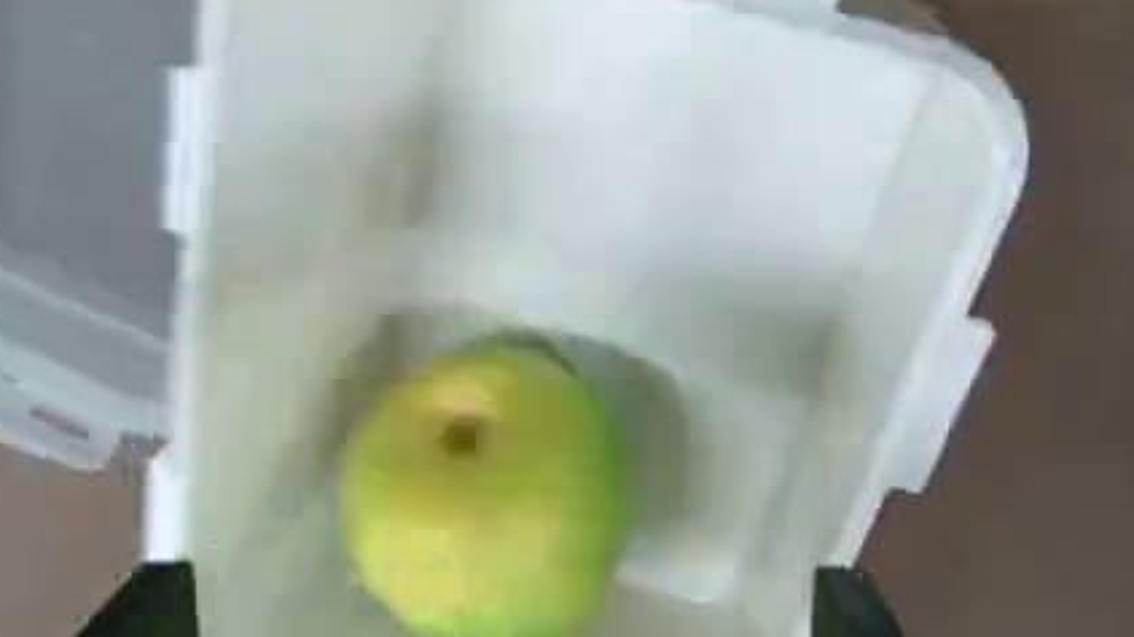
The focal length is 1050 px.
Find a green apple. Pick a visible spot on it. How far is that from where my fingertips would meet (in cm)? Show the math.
Where the fingertips would meet: at (511, 581), depth ≈ 15.6 cm
Green apple: at (487, 471), depth ≈ 26.9 cm
Forward = object depth − fingertip depth = 26.9 − 15.6 = 11.3 cm
Right of the fingertips ≈ -1.2 cm
Down from the fingertips ≈ 0.8 cm
Total distance = √(forward² + right² + down²) = √(11.3² + (-1.2)² + 0.8²) = 11.4 cm
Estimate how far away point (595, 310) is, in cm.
31.5
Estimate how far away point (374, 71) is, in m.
0.262
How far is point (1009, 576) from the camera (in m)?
0.308
